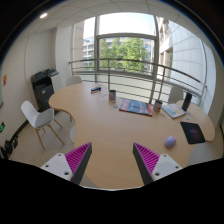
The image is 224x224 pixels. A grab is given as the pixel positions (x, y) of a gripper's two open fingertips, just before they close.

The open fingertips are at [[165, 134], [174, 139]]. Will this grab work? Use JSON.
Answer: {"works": false, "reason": "slips"}

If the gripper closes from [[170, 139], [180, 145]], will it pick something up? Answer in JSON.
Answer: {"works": false, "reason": "finger_hits_object"}

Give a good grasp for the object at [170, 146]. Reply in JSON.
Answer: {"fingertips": [[164, 138], [174, 146]]}

